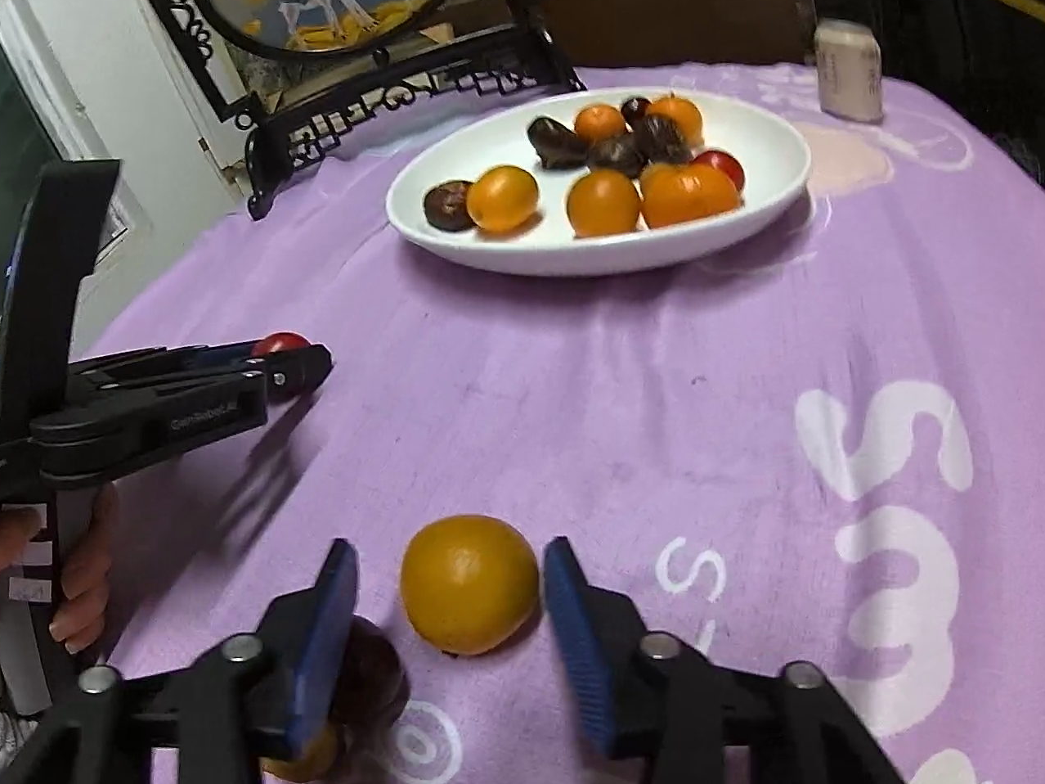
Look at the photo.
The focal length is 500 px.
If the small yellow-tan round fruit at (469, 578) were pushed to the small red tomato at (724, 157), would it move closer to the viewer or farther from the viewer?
Farther
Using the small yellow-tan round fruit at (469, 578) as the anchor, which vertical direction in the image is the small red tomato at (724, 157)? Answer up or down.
Up
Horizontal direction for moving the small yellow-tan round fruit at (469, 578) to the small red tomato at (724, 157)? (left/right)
Right
